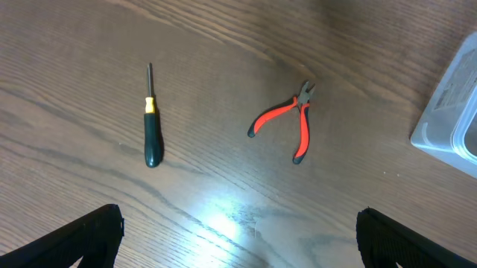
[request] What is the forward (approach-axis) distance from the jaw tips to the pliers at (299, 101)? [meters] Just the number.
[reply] 0.244
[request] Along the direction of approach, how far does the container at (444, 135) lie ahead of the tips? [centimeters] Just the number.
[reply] 15.1
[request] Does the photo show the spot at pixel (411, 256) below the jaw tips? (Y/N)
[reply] Y.
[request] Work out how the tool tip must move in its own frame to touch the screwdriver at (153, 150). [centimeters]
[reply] 12.0 left, 9.5 down and 22.0 forward
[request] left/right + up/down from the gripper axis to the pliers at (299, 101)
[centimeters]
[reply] 8.0 right and 3.3 down
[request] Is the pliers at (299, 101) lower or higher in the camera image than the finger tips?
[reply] Higher.
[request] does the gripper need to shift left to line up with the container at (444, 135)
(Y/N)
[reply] N.
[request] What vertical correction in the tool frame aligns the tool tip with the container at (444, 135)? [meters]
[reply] 0.037 down
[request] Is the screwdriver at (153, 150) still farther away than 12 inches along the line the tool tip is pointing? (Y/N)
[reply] N.
